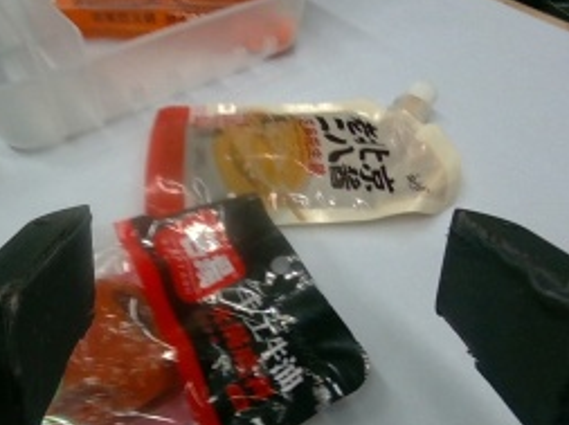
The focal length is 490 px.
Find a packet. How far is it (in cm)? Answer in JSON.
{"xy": [342, 163], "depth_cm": 25.1}
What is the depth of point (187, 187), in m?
0.243
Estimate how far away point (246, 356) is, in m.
0.186
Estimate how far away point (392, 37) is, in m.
0.361
